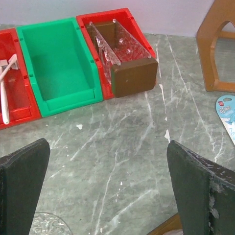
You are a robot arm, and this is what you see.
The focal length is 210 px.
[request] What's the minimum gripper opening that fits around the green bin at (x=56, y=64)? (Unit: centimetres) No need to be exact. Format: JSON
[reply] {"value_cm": 12}
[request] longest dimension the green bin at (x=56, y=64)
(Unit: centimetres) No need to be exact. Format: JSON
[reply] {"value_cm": 19}
